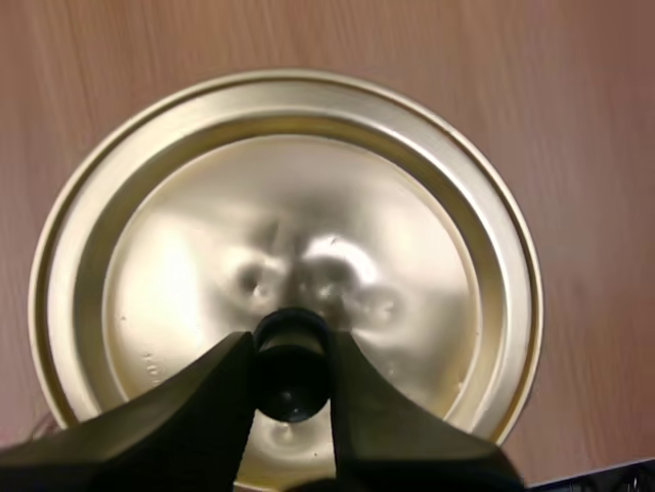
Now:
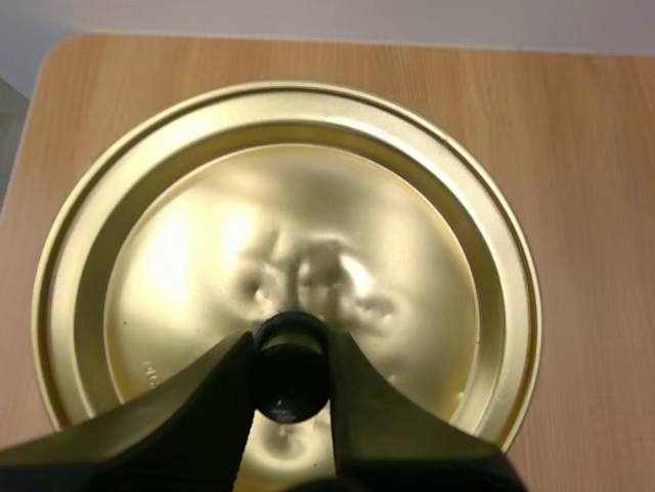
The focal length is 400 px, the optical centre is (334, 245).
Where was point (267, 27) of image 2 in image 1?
out of view
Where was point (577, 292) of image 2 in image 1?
[637, 149]
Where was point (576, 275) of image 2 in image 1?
[635, 125]
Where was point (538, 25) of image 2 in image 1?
out of view
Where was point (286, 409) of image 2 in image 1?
moved
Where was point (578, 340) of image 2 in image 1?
[641, 212]
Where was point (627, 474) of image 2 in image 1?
out of view
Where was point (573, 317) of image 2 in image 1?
[633, 183]
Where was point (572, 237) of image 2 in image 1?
[628, 70]
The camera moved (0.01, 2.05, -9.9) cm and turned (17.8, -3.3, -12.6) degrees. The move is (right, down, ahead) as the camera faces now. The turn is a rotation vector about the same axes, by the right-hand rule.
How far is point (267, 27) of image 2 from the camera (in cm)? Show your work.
In image 1: out of view, so can't triangulate
Estimated depth ≈ 38.9 cm
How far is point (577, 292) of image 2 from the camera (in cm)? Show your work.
In image 1: (637, 149)
Lens distortion: small
With the camera's turn undone = (637, 149) rotated by (-17.8, 3.3, 12.6) degrees = (675, 347)
Shift in x = 675 - 577 = 98 px
Pixels from centre = 675 - 334 = 341 px
Depth = (focal length · move right - pixels from centre · move ahead) / shift = (400 · 0.01 - 341 · (-9.9)) / 98 = (4 - (-3375.9)) / 98 = 3379.9 / 98 = 34.5 cm
